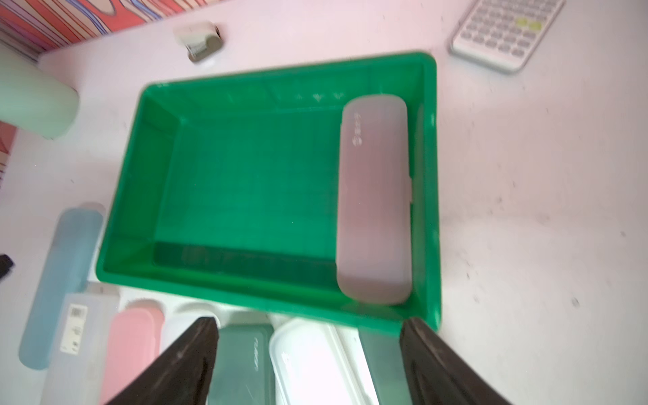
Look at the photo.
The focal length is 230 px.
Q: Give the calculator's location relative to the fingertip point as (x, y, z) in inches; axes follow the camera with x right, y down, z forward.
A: 8.6, -9.5, 6.8
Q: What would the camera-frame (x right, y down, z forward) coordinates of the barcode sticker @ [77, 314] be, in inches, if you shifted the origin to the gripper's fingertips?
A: -12.7, 3.5, 8.3
